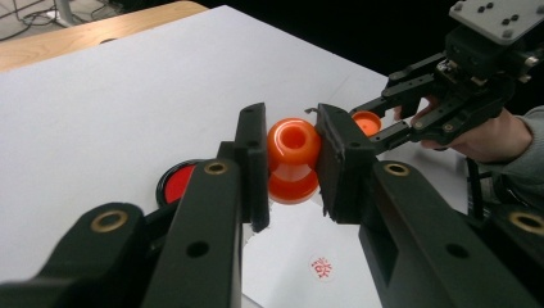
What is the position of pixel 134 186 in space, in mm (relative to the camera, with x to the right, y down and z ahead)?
(-115, 28, 233)

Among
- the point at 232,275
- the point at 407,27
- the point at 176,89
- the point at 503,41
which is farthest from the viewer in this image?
the point at 407,27

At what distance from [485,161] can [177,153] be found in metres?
0.315

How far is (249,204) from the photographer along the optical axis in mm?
81

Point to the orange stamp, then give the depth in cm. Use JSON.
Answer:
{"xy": [293, 159], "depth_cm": 9.8}

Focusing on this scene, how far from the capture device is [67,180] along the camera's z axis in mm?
223

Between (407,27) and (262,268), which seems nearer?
(262,268)

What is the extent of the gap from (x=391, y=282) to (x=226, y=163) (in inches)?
1.91

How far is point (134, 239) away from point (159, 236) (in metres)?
0.016

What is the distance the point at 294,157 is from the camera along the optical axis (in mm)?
98

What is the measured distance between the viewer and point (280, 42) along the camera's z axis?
0.506 m

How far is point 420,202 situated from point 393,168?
1.6 centimetres

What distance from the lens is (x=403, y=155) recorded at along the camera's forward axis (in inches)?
13.69

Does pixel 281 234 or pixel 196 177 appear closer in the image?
pixel 196 177

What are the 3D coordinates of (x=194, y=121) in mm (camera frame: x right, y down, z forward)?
(-84, -36, 308)

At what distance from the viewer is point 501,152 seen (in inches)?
10.41

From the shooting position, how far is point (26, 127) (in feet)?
0.825

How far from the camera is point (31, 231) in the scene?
0.190 meters
